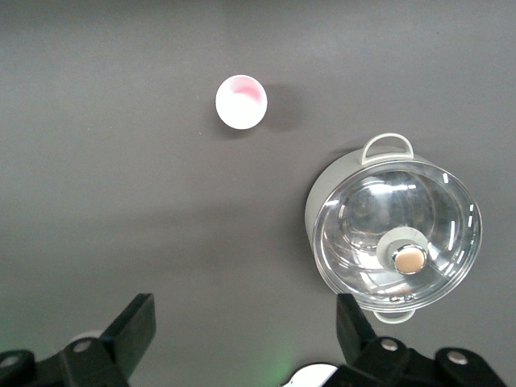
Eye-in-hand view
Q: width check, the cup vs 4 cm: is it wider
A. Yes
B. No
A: A
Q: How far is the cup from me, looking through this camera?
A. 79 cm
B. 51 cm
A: B
